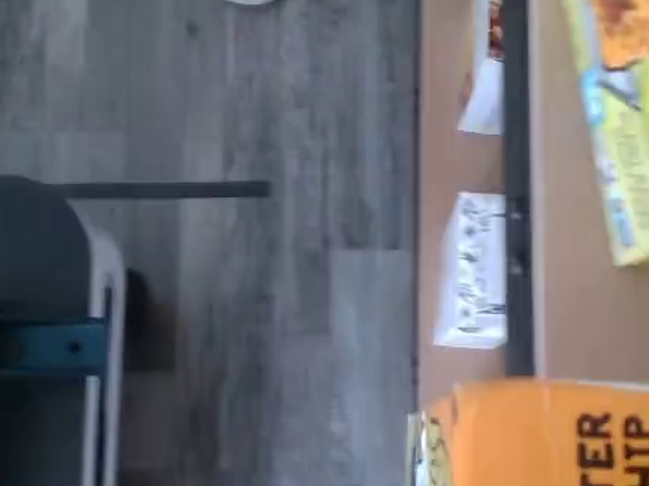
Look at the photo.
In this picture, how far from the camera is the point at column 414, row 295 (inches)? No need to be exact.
about 40 in
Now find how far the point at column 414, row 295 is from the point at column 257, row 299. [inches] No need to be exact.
about 7 in
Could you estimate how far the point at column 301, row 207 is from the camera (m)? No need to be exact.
about 1.05 m
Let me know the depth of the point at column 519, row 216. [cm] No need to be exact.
about 32 cm
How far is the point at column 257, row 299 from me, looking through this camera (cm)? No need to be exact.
about 103 cm
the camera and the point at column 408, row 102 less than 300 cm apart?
yes
